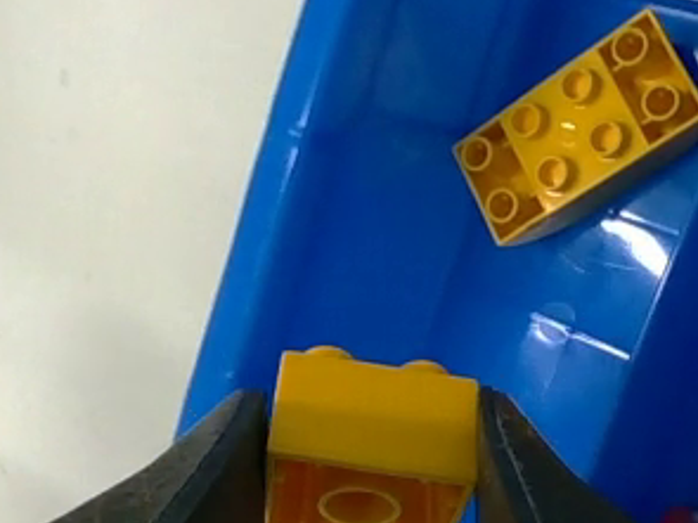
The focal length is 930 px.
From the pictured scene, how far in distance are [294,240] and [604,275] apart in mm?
86

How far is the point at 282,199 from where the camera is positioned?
212mm

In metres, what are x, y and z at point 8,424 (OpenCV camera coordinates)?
(-0.145, 0.070, 0.402)

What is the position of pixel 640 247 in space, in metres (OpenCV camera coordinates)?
(0.077, -0.004, 0.241)

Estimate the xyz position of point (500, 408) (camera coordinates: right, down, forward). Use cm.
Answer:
(2.2, 2.1, 13.2)

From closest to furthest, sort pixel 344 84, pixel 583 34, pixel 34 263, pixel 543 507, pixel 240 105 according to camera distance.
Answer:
pixel 543 507 → pixel 344 84 → pixel 583 34 → pixel 240 105 → pixel 34 263

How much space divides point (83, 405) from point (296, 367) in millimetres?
257

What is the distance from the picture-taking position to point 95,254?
373 millimetres

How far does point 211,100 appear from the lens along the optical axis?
13.40 inches

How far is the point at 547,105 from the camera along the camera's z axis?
0.777 ft

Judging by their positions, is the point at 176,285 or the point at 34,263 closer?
the point at 176,285

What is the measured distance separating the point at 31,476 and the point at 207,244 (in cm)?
13.6

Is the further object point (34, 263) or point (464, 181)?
point (34, 263)

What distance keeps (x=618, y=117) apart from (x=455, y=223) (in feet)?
0.191

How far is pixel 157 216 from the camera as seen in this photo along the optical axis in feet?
1.161

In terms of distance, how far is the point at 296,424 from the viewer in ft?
0.442

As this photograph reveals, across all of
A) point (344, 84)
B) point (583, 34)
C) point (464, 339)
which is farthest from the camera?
point (464, 339)

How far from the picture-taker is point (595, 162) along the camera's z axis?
0.229 m

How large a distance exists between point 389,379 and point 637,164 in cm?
11.8

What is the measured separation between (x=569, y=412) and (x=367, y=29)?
0.116m

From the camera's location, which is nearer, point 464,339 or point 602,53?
point 602,53

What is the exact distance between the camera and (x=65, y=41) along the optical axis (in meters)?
0.390

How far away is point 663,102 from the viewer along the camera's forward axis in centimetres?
22.2
